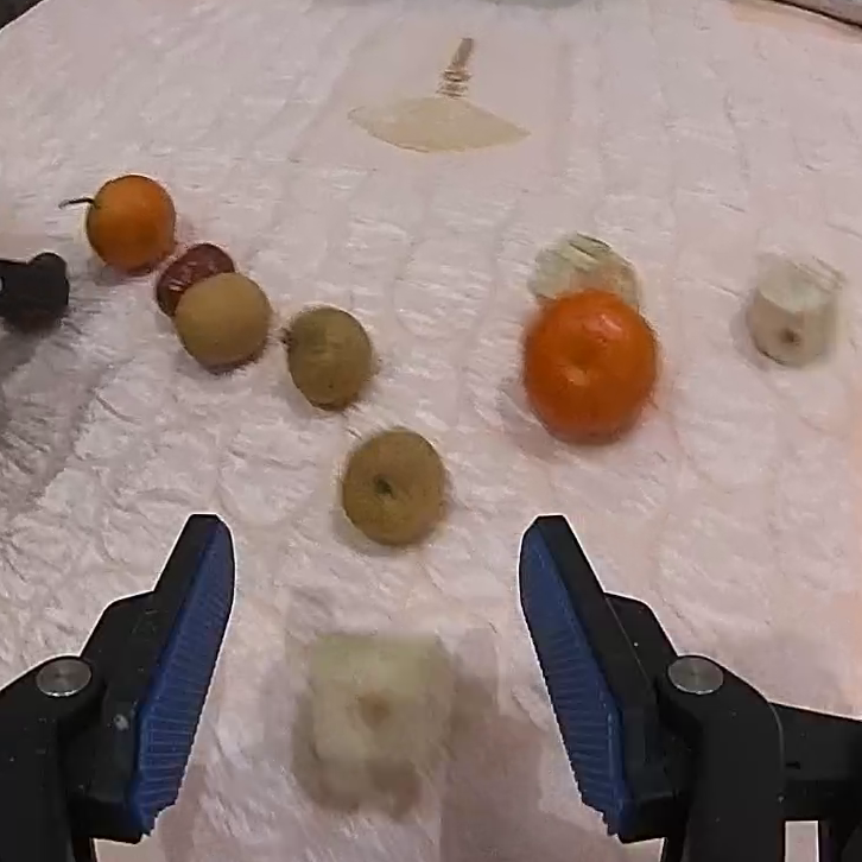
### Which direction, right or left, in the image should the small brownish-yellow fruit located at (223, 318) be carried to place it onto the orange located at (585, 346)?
right

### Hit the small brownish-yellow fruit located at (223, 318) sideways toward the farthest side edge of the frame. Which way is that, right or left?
right

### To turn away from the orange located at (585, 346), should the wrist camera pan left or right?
left

